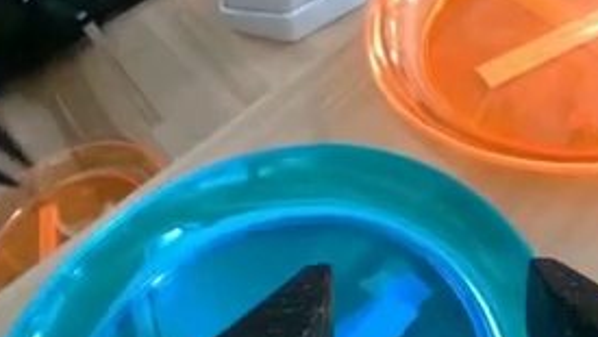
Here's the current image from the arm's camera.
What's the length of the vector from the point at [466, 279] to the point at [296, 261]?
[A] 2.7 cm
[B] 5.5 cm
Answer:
B
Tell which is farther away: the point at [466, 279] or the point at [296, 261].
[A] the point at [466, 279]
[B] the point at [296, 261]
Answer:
B
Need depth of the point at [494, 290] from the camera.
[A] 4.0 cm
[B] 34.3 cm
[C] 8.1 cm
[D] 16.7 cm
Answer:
D
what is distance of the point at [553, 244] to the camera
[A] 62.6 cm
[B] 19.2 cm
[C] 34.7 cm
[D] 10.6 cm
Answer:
B
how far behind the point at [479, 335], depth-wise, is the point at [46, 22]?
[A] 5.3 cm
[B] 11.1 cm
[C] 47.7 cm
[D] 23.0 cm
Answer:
C
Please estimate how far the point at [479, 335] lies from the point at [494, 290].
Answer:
1.3 cm
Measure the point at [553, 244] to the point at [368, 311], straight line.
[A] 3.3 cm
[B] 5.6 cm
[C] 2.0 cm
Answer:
B
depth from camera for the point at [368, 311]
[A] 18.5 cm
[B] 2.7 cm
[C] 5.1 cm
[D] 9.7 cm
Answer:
A
